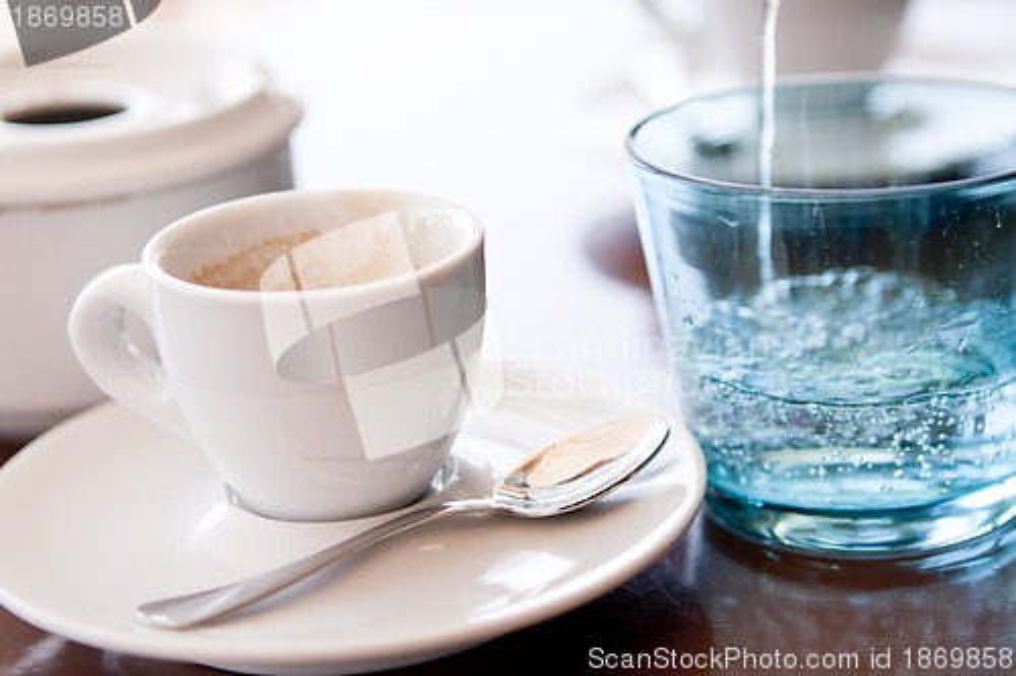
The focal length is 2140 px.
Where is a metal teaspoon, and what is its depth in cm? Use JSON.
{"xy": [511, 496], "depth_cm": 40.6}
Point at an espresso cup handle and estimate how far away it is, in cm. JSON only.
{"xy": [122, 346], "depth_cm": 43.1}
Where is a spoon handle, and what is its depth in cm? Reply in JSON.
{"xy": [289, 573], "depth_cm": 38.1}
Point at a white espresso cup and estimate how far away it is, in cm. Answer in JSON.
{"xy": [301, 342], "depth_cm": 38.4}
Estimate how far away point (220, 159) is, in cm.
47.3
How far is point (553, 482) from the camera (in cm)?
41.1
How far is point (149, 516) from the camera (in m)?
0.417
